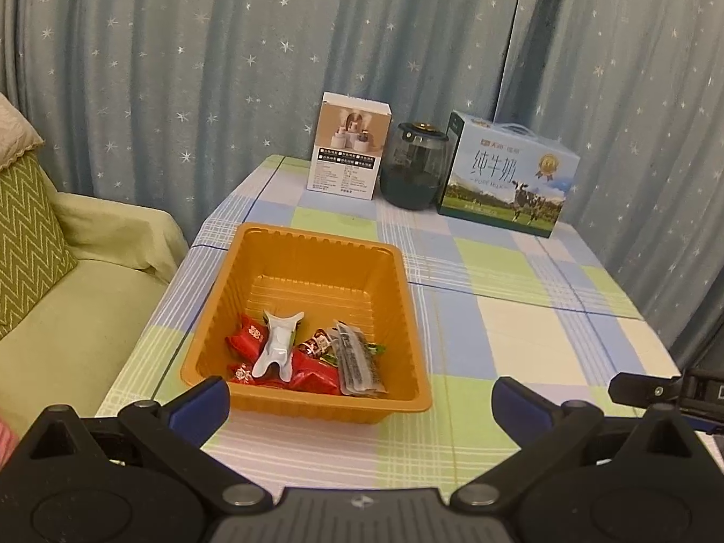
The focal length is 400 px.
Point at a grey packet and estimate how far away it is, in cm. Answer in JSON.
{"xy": [358, 364], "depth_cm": 39.2}
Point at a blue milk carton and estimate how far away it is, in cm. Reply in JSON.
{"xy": [508, 181], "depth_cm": 78.0}
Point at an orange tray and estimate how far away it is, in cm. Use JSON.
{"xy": [317, 251], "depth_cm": 52.8}
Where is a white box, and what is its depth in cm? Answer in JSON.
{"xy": [348, 149], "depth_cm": 74.9}
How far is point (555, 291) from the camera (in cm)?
66.6
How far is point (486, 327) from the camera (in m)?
0.55
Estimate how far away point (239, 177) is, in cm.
103.0
